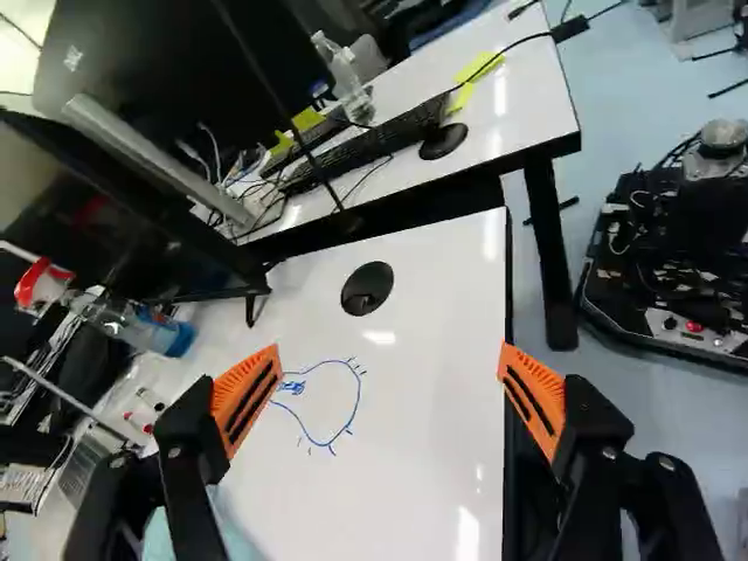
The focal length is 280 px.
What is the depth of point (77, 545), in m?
0.074
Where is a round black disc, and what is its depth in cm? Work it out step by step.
Location: (366, 289)
Edges: (344, 310), (390, 265)
Size in the image = √((390 − 344)² + (310 − 265)²) = 64 px
Physical size ≈ 8.9 cm
Depth = focal length × physical size / size in the image = 280 × 8.9 / 64 = 38.9 cm
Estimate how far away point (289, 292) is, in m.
0.495
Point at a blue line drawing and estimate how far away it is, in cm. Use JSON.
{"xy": [354, 403], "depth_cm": 30.7}
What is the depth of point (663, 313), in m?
0.758
